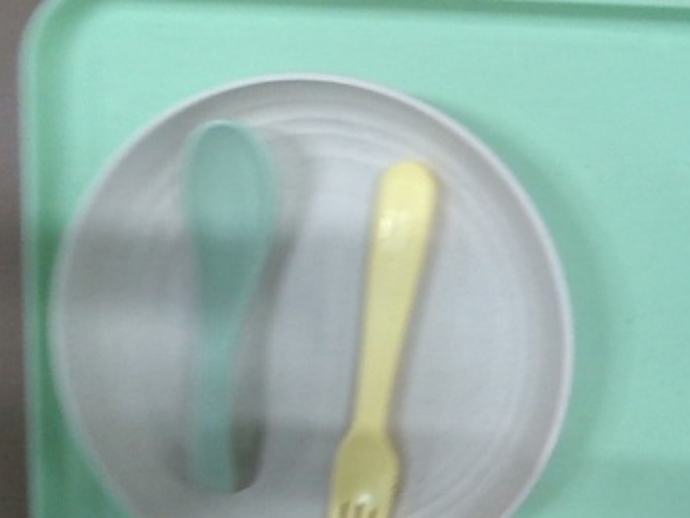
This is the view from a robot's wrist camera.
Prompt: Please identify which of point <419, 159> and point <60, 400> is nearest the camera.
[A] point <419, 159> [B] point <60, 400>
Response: A

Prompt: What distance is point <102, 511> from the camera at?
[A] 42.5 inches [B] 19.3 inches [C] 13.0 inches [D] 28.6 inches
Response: C

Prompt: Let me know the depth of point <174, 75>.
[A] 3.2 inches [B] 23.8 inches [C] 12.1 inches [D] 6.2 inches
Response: C

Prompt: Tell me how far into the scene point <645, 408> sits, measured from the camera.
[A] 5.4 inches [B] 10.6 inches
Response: B

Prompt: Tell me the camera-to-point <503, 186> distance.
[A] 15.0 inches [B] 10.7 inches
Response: B

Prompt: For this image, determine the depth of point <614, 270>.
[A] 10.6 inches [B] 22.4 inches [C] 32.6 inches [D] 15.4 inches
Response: A

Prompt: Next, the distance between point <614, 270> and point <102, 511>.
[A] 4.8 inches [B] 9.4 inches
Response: B

